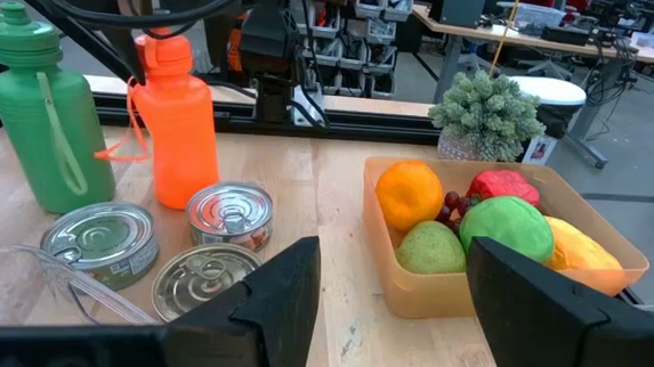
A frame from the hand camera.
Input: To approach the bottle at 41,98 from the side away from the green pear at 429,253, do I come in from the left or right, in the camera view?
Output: Left.
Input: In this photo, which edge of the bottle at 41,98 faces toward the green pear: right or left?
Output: Right.
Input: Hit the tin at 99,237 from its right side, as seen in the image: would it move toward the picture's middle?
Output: No.
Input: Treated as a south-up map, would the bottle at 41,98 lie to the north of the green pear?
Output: No.
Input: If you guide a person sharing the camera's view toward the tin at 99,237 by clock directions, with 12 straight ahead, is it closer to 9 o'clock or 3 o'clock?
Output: 9 o'clock.
